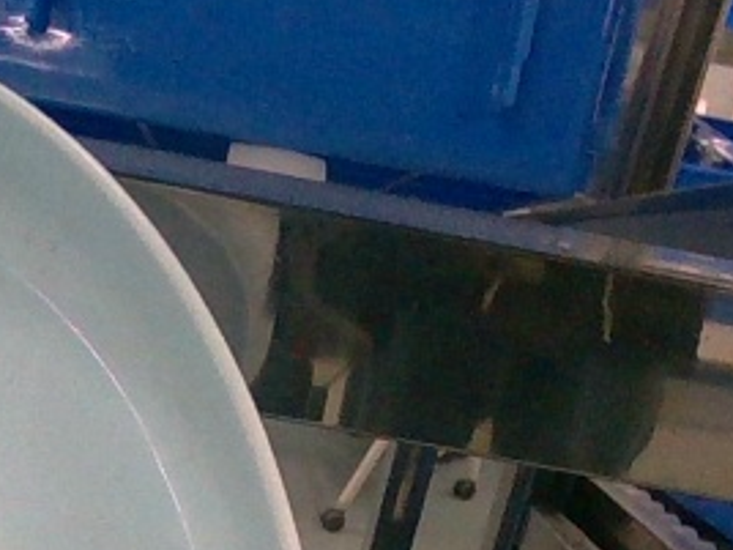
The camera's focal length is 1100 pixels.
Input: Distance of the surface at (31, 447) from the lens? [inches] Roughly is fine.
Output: 5
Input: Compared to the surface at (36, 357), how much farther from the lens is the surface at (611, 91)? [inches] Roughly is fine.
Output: 5
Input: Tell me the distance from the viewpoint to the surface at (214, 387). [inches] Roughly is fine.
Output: 4
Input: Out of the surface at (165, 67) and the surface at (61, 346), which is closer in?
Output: surface at (61, 346)
